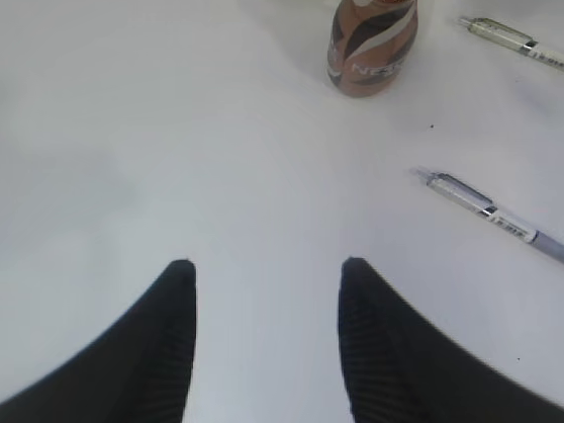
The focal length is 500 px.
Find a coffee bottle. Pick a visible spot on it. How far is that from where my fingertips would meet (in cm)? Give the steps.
Where the fingertips would meet: at (267, 294), depth ~ 12.0 cm
Coffee bottle: at (376, 17), depth ~ 29.1 cm
Forward = object depth - fingertip depth = 29.1 - 12.0 = 17.1 cm
Right of the fingertips ~ 6.7 cm
Down from the fingertips ~ -11.7 cm
Straight-line distance = sqrt(forward**2 + right**2 + down**2) = sqrt(17.1**2 + 6.7**2 + (-11.7)**2) = 21.8 cm
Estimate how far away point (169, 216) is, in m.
0.394
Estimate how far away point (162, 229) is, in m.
0.392
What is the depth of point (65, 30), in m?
0.433
